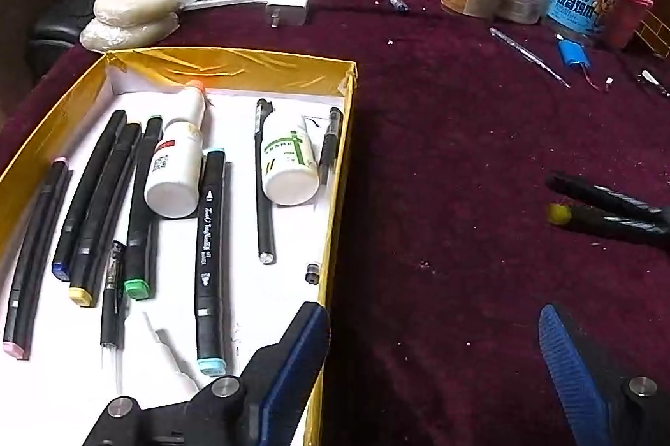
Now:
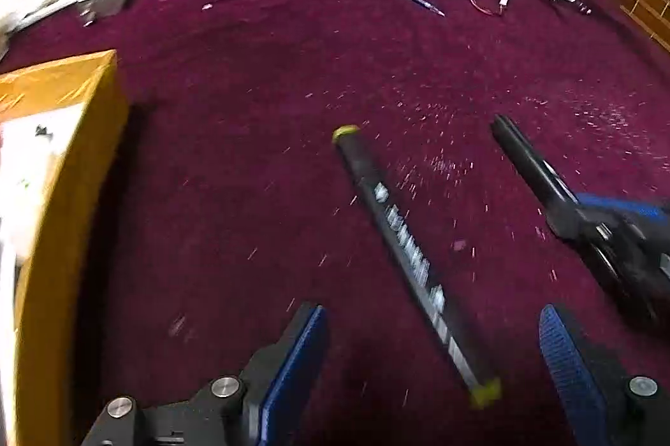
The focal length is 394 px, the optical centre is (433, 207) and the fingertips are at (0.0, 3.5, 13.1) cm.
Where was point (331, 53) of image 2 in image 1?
[500, 104]
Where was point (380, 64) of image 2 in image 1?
[534, 119]
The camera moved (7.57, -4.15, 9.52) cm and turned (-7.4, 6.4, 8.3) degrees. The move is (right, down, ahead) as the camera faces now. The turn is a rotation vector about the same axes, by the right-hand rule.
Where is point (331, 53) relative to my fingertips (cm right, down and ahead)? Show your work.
Match in image 1: (500, 104)
Lens distortion: too large to triangulate
Depth ≈ 25.4 cm
Right of the camera ≈ -7.1 cm
Down from the camera ≈ -10.7 cm
Offset = (right, down, depth) - fingertips = (-7.1, -10.7, 25.4) - (0.0, 3.5, 13.1) = (-7.1, -14.2, 12.3) cm
Would the fingertips close on that exact spot? no
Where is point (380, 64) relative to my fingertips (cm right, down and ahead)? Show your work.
Match in image 1: (534, 119)
Lens distortion: too large to triangulate
Depth ≈ 25.7 cm
Right of the camera ≈ -3.7 cm
Down from the camera ≈ -9.9 cm
Offset = (right, down, depth) - fingertips = (-3.7, -9.9, 25.7) - (0.0, 3.5, 13.1) = (-3.7, -13.4, 12.6) cm
Would the fingertips close on that exact spot? no
